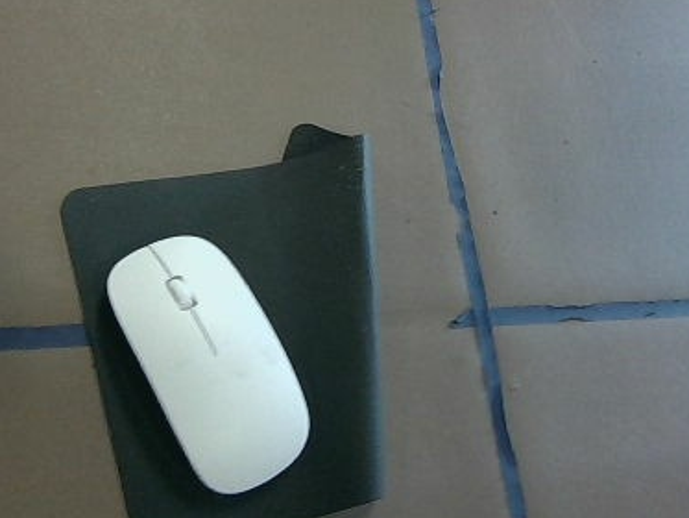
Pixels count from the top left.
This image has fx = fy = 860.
**Question:** Work out how far the spot at pixel (185, 147) is from the spot at pixel (71, 443). Answer in centimeters. Tell me briefly.
**Answer:** Close to 14.6 cm.

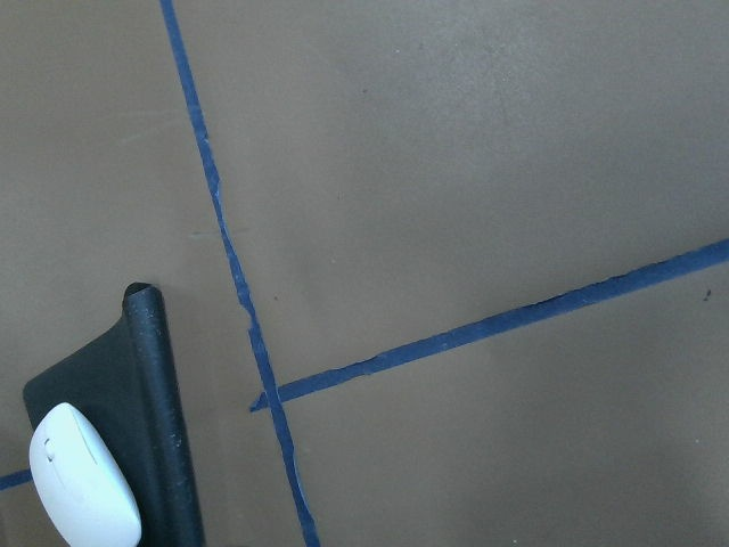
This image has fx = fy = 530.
**Question:** Work out how far the spot at pixel (540, 115) is from the spot at pixel (308, 262). Answer in centimeters. Tell me briefly.
**Answer:** Close to 15.9 cm.

